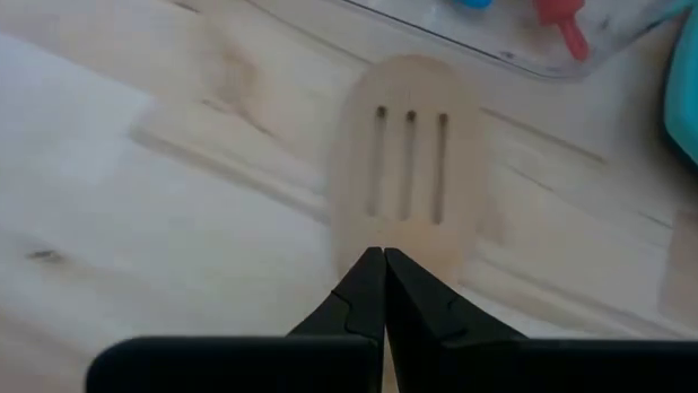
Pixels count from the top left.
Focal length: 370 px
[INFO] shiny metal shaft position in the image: no shiny metal shaft in view
